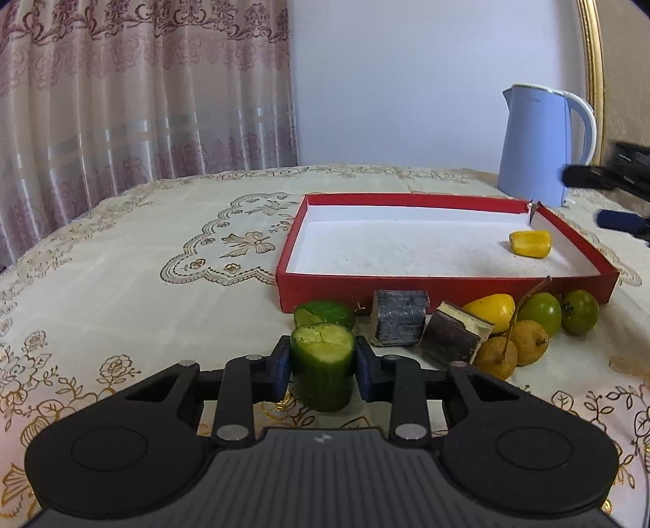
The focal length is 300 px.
[request] What's the spatial distance between the red box at (444, 289) and the counter at (122, 293)?
[reply] 11.1 in.
[request] Depth of the spot at pixel (423, 266) from the viewer?
[reply] 10.6 in.
[request] Tell me which of the counter at (122, 293) and the red box at (444, 289) is more distant from the lens.
[reply] The counter.
[request] Report the depth value at the yellow fruit at (490, 312).
[reply] 6.7 in.
[request] What's the range from the camera to the spot at pixel (538, 179)?
[reply] 17.4 in.
[request] Does the spot at pixel (131, 237) appear closer to the camera than the spot at pixel (120, 366) in this picture?
[reply] Nope.
[request] Please compare the spot at pixel (569, 264) and the spot at pixel (543, 308) and say which is nearer to the camera.
[reply] The spot at pixel (543, 308).
